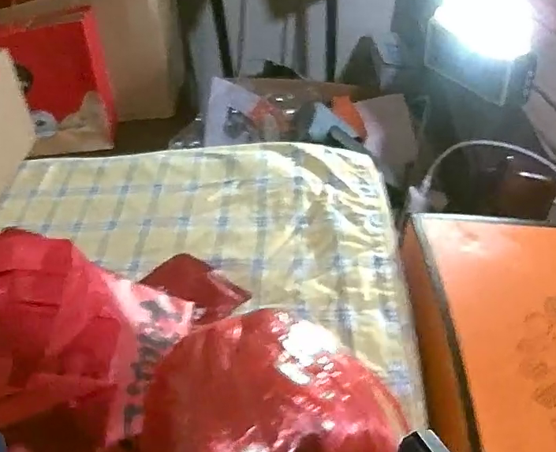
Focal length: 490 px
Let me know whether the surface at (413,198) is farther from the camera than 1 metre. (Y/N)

N

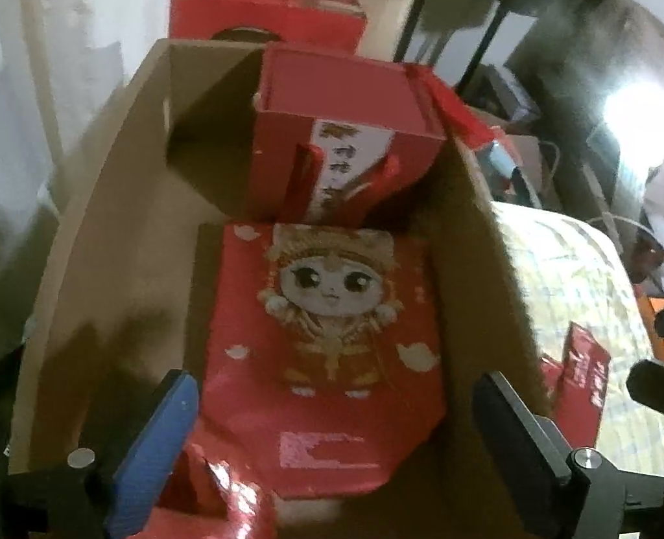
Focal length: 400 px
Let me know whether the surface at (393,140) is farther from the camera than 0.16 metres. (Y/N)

Y

